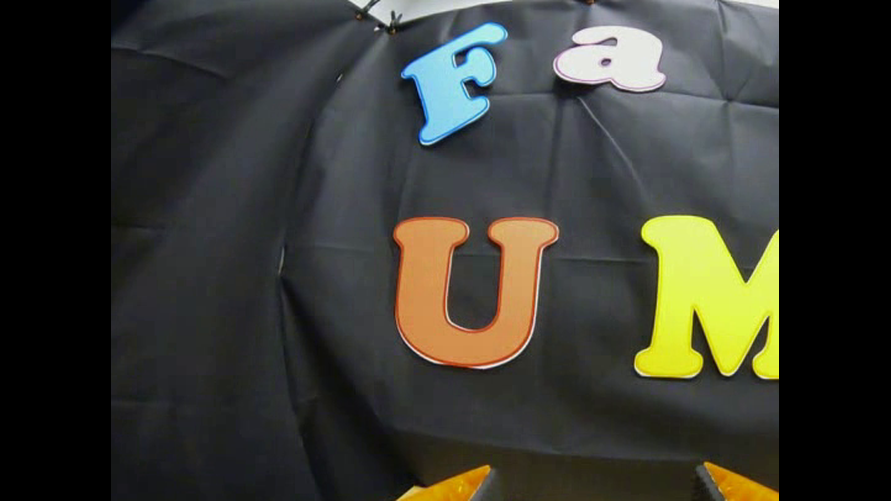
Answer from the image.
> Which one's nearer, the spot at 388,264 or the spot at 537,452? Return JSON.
{"estimate": "spot at 537,452"}
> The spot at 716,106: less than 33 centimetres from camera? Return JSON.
{"estimate": false}
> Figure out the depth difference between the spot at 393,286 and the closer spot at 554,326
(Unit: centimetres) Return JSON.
{"estimate_cm": 15.8}
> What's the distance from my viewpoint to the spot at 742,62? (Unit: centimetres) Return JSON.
{"estimate_cm": 52.3}
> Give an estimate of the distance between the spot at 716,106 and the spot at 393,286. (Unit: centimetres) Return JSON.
{"estimate_cm": 69.4}
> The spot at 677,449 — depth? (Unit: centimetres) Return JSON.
{"estimate_cm": 47.0}
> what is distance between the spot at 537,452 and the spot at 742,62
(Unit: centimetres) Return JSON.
{"estimate_cm": 91.6}
